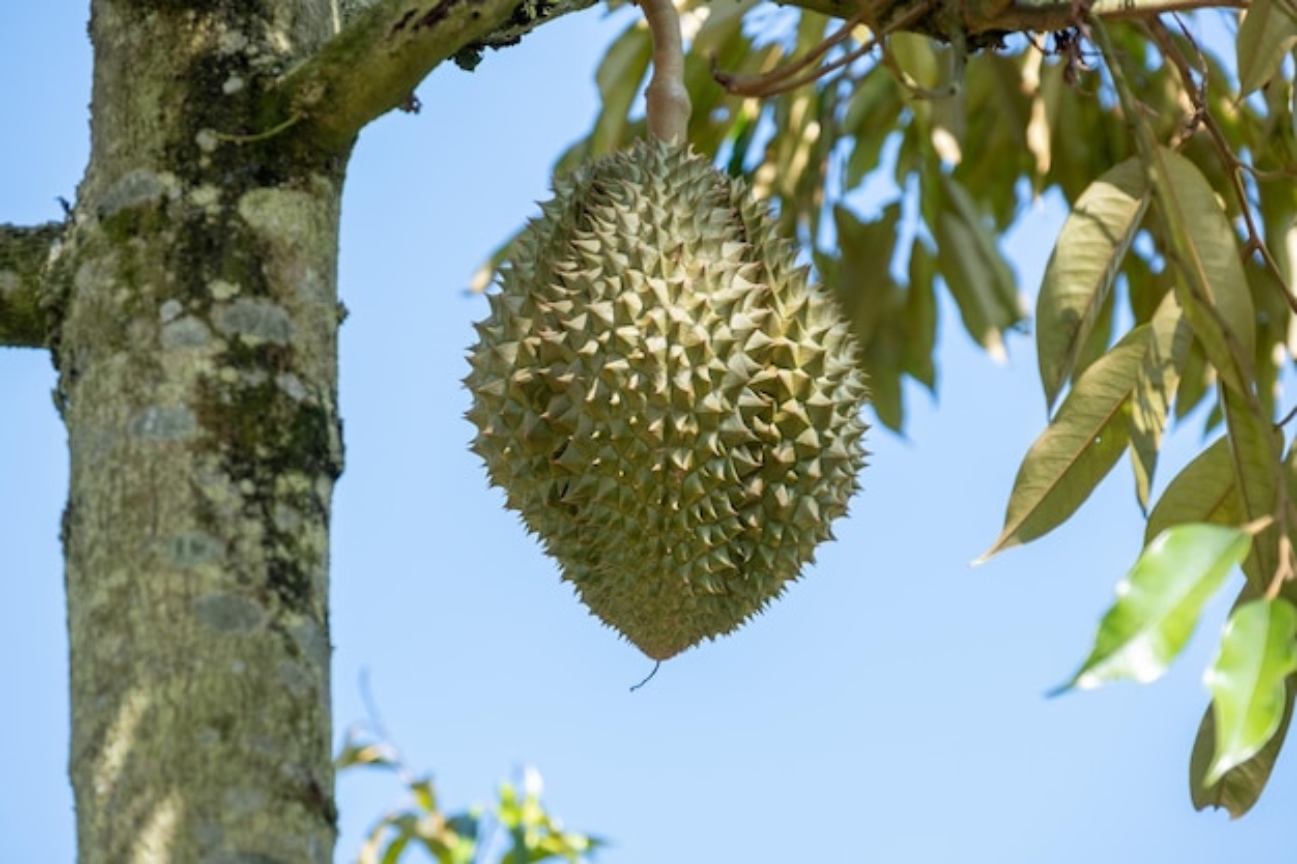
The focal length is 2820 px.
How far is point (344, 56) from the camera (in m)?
1.287
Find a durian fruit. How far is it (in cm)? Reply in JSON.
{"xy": [666, 396], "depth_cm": 139.1}
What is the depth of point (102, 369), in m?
1.237
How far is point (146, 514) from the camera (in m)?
1.191
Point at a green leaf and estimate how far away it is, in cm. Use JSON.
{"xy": [1086, 268], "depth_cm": 136.9}
